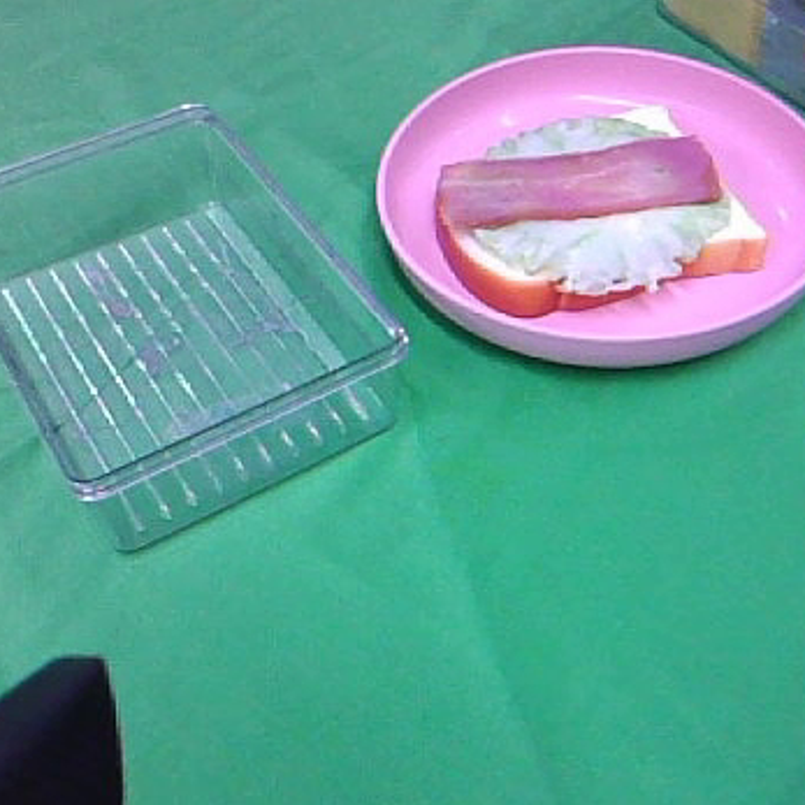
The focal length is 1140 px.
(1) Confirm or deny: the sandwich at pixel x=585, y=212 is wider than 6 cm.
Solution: yes
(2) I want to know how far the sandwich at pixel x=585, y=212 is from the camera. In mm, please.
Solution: ~507 mm
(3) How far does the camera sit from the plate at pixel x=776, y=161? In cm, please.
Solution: ~54.9 cm
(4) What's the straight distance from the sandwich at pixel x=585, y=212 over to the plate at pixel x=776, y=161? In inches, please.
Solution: ~4.3 in
